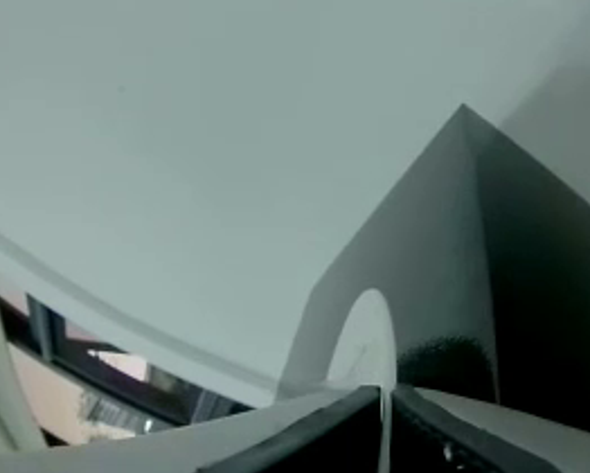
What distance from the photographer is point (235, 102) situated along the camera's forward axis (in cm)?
45.3

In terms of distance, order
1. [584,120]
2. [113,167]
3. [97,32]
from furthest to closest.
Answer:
[113,167] > [97,32] > [584,120]

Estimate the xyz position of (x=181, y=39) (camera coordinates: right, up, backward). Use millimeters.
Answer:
(-160, 255, -421)

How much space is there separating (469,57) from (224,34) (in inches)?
12.10

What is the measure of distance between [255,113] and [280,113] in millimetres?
35

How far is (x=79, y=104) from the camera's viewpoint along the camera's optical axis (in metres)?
0.521

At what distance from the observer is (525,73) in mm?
340

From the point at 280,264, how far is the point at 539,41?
515 mm

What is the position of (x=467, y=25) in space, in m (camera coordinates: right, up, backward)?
(0.189, 0.250, -0.322)

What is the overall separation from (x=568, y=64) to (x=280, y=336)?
0.687 meters

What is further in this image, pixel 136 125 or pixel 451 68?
pixel 136 125

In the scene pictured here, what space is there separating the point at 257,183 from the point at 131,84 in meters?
0.240

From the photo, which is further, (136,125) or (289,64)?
(136,125)

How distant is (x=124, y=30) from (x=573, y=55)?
0.612m

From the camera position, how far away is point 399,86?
378 mm

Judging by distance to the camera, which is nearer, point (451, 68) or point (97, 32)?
point (451, 68)

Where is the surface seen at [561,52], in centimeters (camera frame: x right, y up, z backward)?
(32.9, 24.2, -31.4)

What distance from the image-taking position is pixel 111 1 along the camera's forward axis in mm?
411

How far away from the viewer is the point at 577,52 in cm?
30.8

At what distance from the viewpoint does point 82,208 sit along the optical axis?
631 mm

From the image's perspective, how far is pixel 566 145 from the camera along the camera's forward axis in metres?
0.373

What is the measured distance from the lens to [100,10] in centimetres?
42.3

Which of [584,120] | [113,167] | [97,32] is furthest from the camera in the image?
[113,167]
